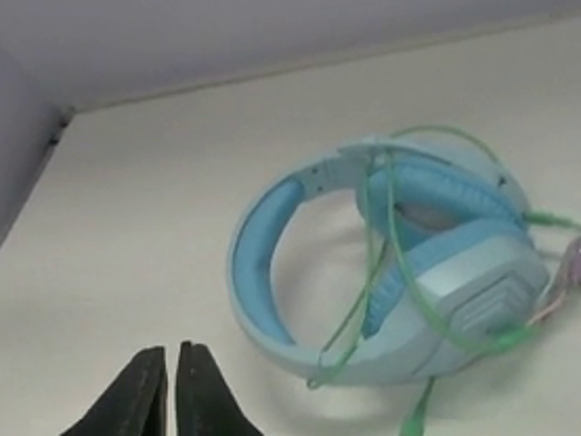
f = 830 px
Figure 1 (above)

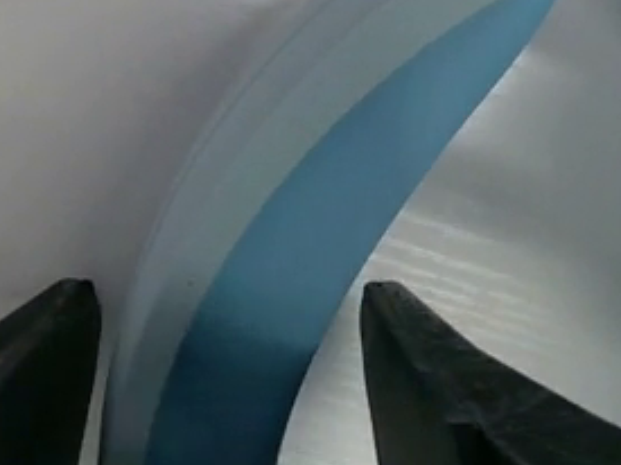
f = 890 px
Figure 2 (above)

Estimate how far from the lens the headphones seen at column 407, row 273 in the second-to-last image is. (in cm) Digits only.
49.7
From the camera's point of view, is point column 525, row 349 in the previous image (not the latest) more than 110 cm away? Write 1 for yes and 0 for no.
0
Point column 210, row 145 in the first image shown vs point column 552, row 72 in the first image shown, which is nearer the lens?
point column 552, row 72 in the first image shown
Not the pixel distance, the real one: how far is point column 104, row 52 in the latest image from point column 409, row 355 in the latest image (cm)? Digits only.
7.5
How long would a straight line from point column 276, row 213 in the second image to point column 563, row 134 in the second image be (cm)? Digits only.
8.1
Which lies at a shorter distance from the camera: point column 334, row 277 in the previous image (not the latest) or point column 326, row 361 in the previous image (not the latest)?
point column 326, row 361 in the previous image (not the latest)
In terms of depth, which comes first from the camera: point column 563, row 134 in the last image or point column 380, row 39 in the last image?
point column 380, row 39 in the last image
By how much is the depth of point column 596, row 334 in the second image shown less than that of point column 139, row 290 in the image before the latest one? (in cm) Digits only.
57.9
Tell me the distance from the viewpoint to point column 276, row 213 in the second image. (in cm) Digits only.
10.6
